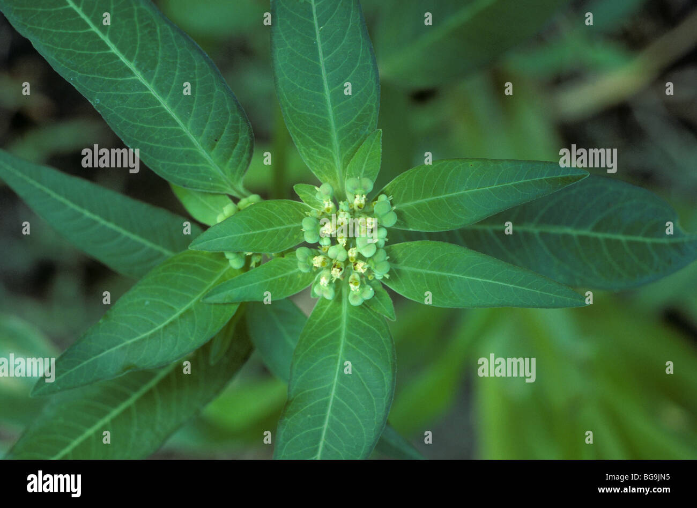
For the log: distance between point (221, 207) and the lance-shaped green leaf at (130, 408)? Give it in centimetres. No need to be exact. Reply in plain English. About 5 centimeters apart.
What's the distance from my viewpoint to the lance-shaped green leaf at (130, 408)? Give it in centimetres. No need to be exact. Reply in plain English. Its depth is about 19 centimeters.
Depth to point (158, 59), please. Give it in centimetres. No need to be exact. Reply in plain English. It's 17 centimeters away.
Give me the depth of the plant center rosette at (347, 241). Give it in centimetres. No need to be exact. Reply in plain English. Its depth is about 18 centimeters.
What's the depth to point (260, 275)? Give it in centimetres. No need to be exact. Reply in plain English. It's 17 centimeters away.
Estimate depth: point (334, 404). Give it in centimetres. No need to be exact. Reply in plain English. 17 centimeters or so.
